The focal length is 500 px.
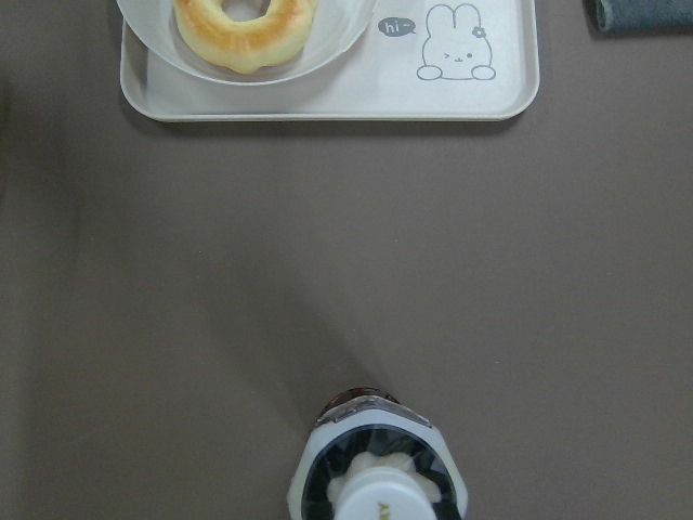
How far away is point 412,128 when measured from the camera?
1.232 ft

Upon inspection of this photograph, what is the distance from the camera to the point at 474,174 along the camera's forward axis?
1.218ft

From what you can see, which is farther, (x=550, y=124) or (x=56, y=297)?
(x=550, y=124)

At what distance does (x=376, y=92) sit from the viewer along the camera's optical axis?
0.375 metres

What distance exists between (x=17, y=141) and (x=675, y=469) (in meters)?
0.524

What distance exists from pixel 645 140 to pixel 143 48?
0.382 m

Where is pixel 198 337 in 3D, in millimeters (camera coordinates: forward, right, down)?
(352, -104, 52)

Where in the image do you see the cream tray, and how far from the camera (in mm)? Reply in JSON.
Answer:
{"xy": [325, 104], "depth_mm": 373}

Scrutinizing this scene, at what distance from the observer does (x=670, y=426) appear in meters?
0.351

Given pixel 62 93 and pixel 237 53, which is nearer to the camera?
pixel 237 53

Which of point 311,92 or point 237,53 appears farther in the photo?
point 311,92

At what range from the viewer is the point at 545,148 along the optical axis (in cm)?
37.5

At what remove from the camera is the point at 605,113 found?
38.0cm

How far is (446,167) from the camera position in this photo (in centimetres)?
37.2

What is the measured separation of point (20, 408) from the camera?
34.3 centimetres

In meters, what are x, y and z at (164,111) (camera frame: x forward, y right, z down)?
(0.370, -0.134, -0.112)

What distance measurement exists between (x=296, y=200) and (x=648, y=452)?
0.996 feet

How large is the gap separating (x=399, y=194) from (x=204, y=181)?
14.2 cm

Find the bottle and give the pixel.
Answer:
(378, 482)
